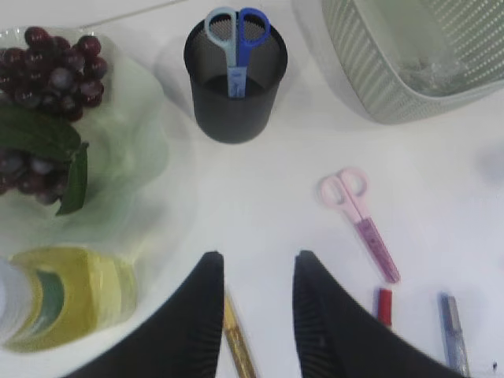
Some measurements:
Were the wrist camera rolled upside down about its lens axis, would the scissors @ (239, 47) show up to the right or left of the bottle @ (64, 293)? left
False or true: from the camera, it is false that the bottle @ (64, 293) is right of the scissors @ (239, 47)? true
